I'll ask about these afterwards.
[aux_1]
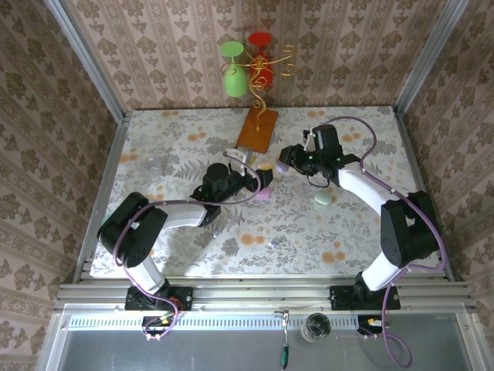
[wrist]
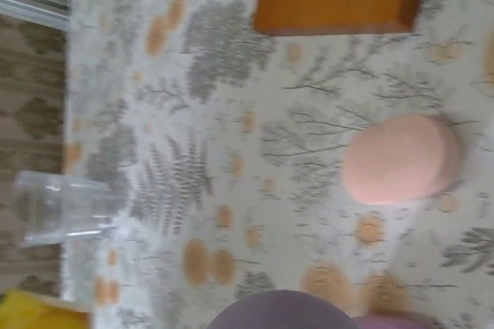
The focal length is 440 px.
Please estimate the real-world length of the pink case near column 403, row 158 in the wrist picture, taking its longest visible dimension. 0.061 m
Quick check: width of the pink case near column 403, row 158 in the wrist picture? 0.042 m
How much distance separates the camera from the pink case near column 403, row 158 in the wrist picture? 0.209 m
